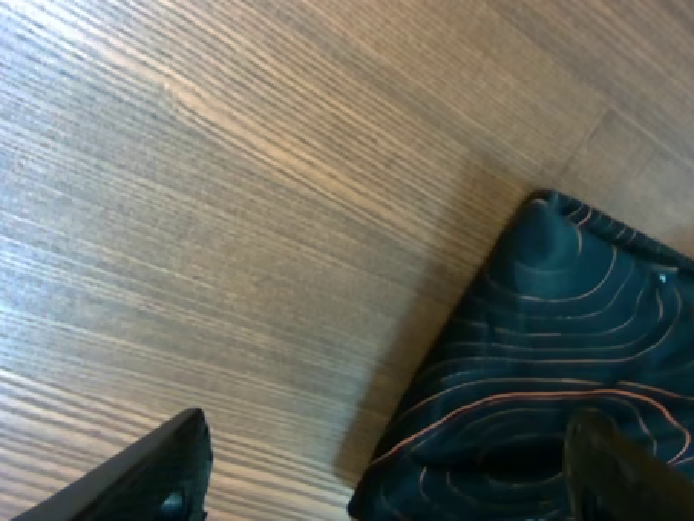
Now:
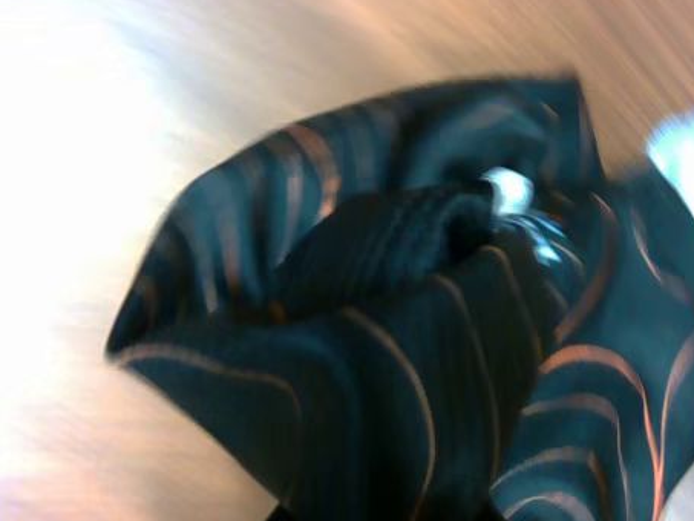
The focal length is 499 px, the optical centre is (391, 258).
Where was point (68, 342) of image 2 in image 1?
out of view
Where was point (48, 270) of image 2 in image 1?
out of view
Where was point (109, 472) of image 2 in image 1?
out of view
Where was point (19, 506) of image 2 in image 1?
out of view
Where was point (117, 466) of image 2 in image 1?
out of view
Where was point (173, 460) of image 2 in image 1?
out of view
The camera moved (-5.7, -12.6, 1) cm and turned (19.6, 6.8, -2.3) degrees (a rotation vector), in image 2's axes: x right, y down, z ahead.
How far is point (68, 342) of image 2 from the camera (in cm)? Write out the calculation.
Match in image 1: out of view, so can't triangulate
Depth by eye: about 14.5 cm
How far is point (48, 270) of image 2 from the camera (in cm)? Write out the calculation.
Match in image 1: out of view, so can't triangulate
Depth by eye: about 14.3 cm
